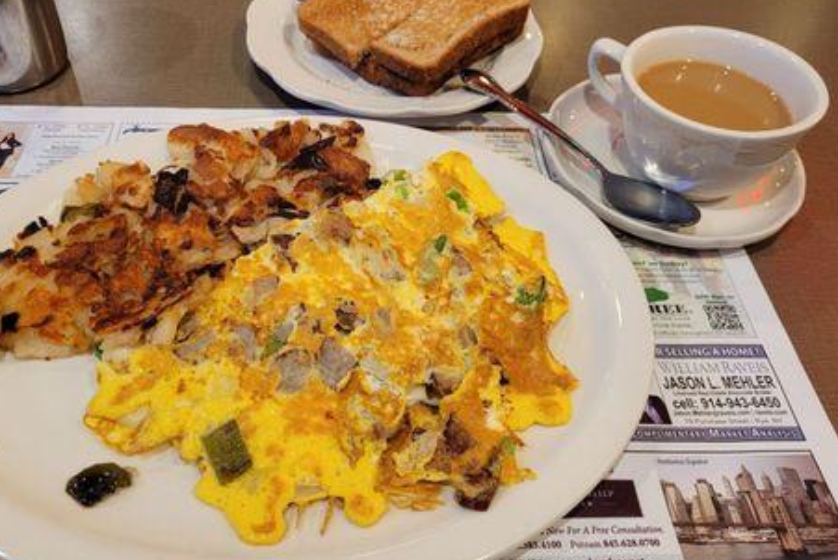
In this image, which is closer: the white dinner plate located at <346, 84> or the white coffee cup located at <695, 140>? Going with the white coffee cup.
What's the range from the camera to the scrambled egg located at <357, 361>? Roughly 43.1 centimeters.
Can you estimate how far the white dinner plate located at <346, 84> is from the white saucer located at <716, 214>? About 22.1 centimeters.
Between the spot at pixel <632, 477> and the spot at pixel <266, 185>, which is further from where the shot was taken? The spot at pixel <266, 185>, it's more distant.
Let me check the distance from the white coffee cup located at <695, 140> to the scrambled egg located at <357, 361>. ~20.6 centimeters
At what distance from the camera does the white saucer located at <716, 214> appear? The camera is 53.8 centimeters from the white saucer located at <716, 214>.
